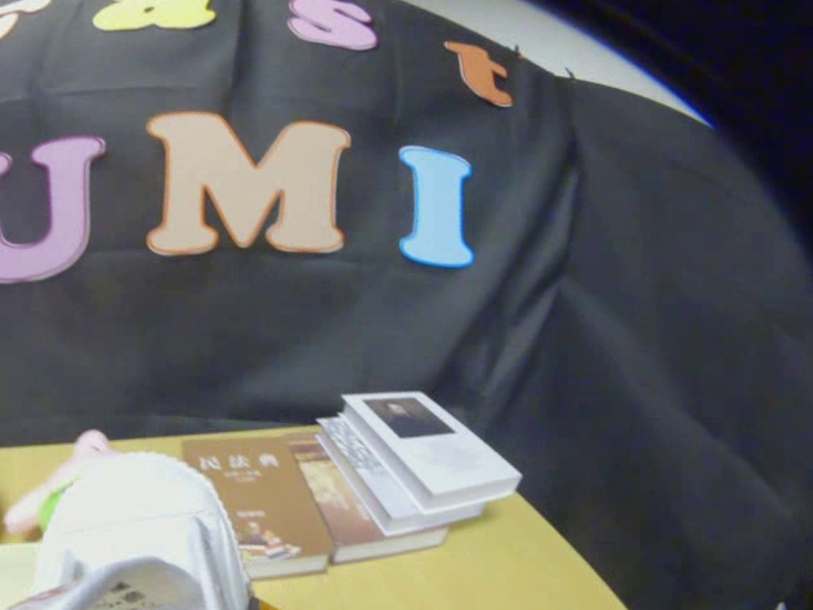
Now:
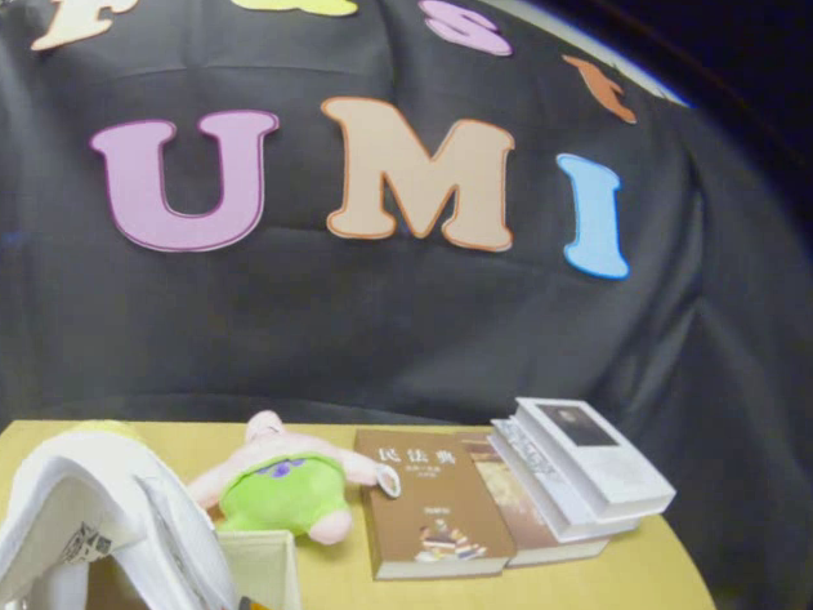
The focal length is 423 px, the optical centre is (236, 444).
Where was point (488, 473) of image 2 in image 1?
[312, 473]
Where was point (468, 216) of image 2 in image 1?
[294, 220]
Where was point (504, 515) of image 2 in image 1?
[324, 513]
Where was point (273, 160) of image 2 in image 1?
[100, 183]
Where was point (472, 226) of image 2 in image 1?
[299, 230]
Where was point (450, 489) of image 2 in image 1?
[268, 491]
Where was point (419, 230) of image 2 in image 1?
[241, 239]
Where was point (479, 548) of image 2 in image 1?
[293, 548]
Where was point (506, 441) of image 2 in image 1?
[331, 439]
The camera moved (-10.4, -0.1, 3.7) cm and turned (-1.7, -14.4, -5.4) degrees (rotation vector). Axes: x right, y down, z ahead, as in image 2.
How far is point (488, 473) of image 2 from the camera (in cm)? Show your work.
In image 1: (312, 473)
Lens distortion: too large to triangulate
Depth ≈ 52.0 cm
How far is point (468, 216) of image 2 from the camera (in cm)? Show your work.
In image 1: (294, 220)
Lens distortion: too large to triangulate
Depth ≈ 57.2 cm
